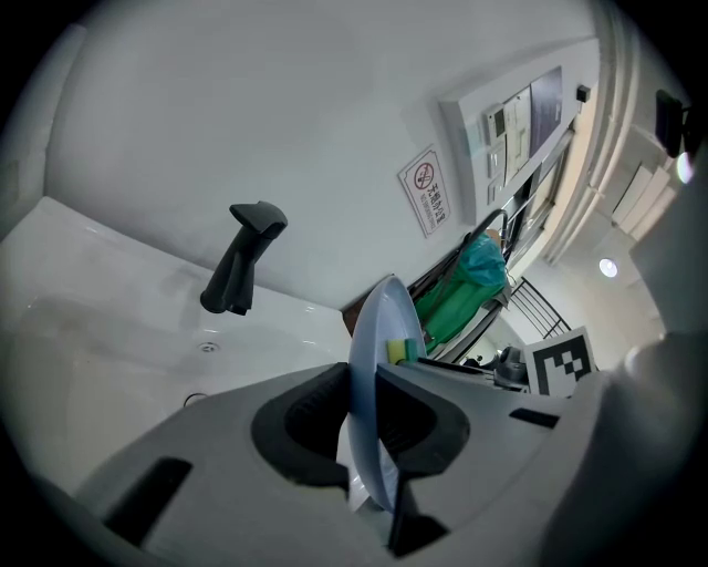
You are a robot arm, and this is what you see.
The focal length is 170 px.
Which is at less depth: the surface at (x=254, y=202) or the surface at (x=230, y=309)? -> The surface at (x=230, y=309).
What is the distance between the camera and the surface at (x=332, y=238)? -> 353 millimeters.
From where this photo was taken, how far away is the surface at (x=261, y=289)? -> 322 millimeters.
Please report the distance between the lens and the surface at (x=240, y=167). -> 185 millimeters.
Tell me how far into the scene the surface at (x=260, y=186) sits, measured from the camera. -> 219 millimeters.
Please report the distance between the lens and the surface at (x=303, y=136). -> 196 millimeters.
